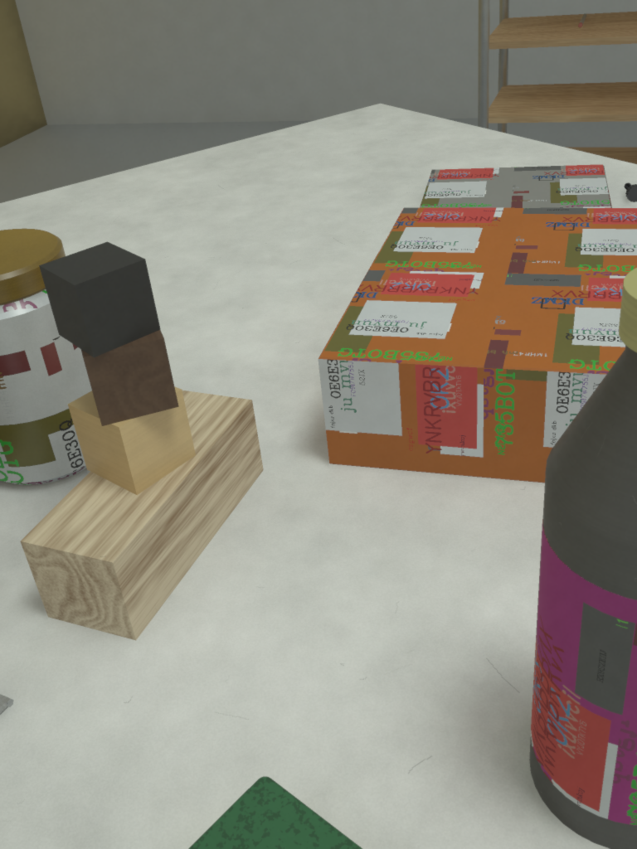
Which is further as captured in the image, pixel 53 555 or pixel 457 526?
pixel 457 526

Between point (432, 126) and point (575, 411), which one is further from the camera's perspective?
point (432, 126)

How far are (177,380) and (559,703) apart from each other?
36.2 centimetres

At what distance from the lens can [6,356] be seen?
43.1 centimetres

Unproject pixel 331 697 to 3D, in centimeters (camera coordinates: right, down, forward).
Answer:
(0.5, 10.6, 33.9)

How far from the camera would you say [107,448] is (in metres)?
0.384

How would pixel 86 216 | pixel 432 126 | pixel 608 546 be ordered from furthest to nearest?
pixel 432 126, pixel 86 216, pixel 608 546

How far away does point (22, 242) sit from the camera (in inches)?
17.79

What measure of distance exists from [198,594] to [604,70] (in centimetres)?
319.4

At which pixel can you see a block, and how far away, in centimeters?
[146,535], 37.1 centimeters

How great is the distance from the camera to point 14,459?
1.523 feet

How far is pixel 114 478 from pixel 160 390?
5.2cm

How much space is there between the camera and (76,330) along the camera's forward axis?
0.352 metres

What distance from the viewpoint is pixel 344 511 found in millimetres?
435

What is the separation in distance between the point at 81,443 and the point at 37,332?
0.072 m

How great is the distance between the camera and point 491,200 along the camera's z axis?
0.752 metres

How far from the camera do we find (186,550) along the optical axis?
404 millimetres

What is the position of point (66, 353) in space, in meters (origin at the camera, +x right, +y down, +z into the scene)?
(-0.130, -0.037, 0.450)
